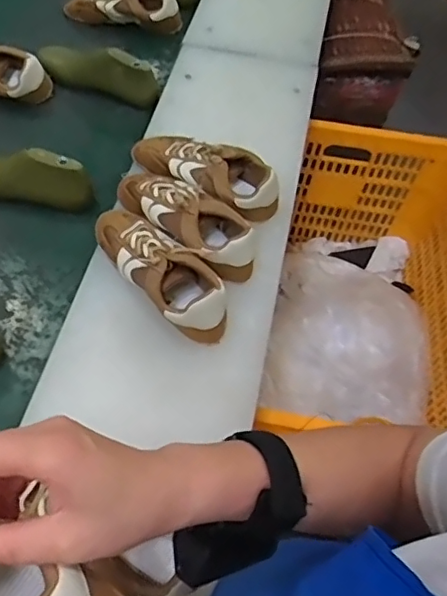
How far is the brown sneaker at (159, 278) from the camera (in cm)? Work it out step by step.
Edges: (103, 213), (224, 332)
Physical span parallel to the image plane ≈ 20.7 cm
Span in pixels = √((224 - 103)² + (332 - 213)²) = 170 px
Focal length ≈ 560 px
Distance = focal length × physical span / span in pixels = 560 × 20.7 / 170 = 68.2 cm
